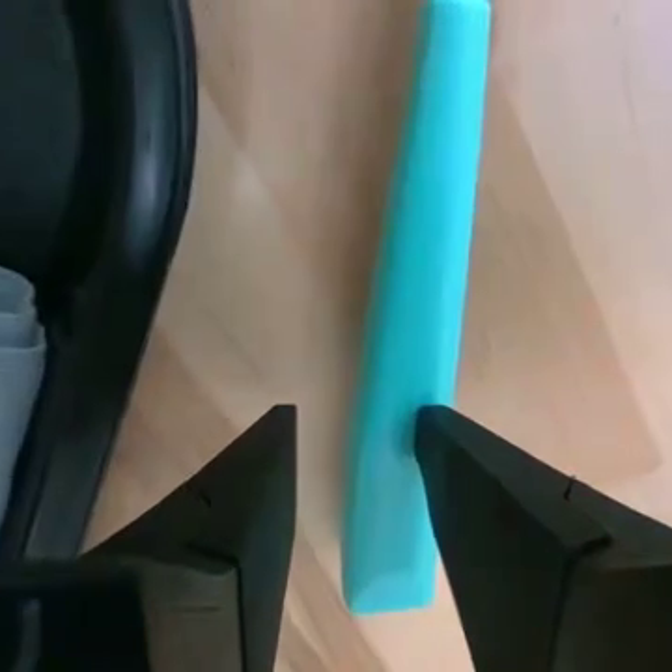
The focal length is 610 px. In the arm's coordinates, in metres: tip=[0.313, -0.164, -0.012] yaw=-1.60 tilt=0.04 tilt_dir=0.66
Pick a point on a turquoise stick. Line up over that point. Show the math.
Turquoise stick: pixel (417, 280)
Where the gripper would land: (375, 437)
Offset right in the picture ≈ 0.005 m
Offset up in the picture ≈ 0.030 m
Picture right, in the arm's axes = (cos(yaw), sin(yaw)) = (cos(-1.60), sin(-1.60)) = (-0.029, -1.000)
Picture up, in the arm's axes = (-sin(yaw), cos(yaw)) = (1.000, -0.029)
Move = offset right × picture right + offset up × picture up = 0.005 × (-0.029, -1.000) + 0.030 × (1.000, -0.029) = (0.030, -0.006) m
Target = tip + move = (0.313, -0.164) + (0.030, -0.006) = (0.343, -0.170) m
Length of the move = √(0.030² + (-0.006)²) = 0.031 m
Lined up before moving (within 0.02 m)? 0.031 ≥ 0.02, so no
